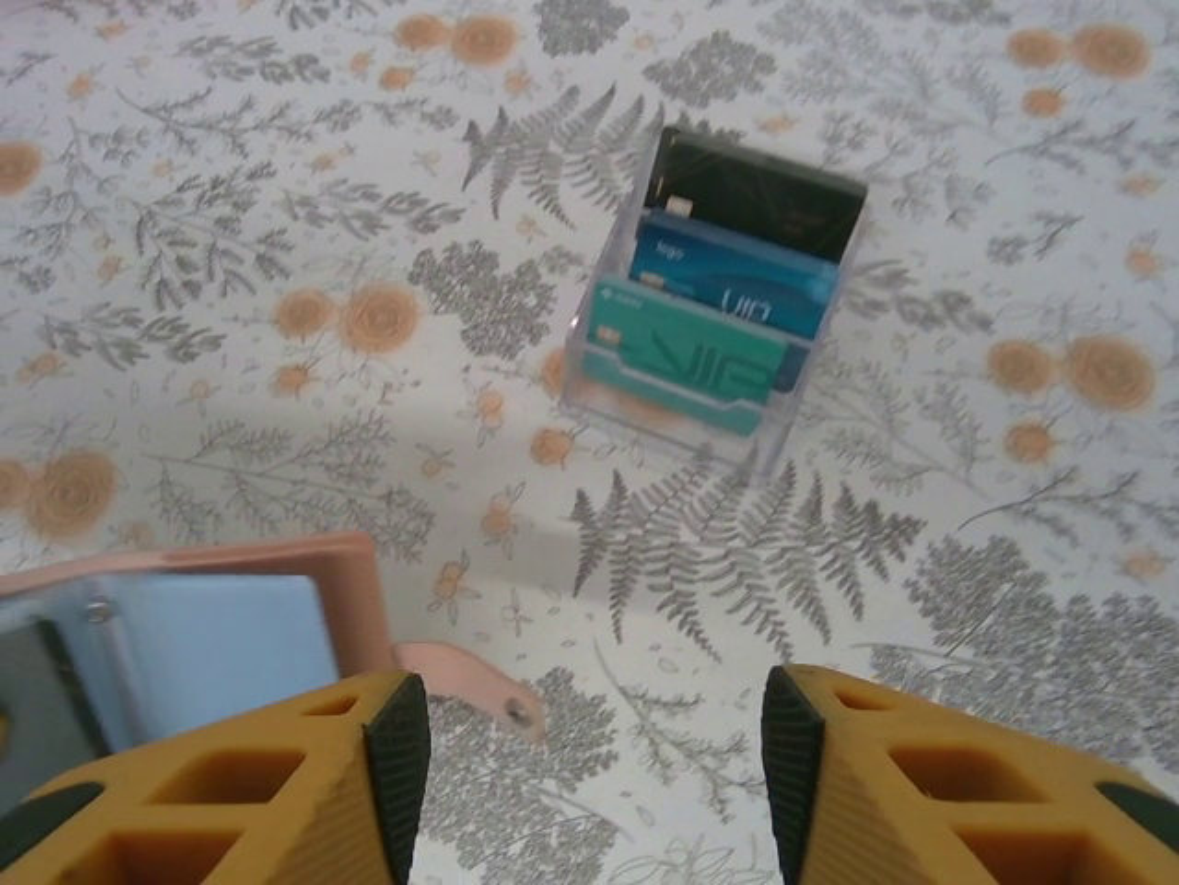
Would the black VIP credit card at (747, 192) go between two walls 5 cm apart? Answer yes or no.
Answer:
Yes
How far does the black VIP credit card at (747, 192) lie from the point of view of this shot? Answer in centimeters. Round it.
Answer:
In this image, the depth of the black VIP credit card at (747, 192) is roughly 31 cm.
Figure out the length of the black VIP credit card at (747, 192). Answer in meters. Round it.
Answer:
Lengthwise, the black VIP credit card at (747, 192) comes in at around 0.09 m.
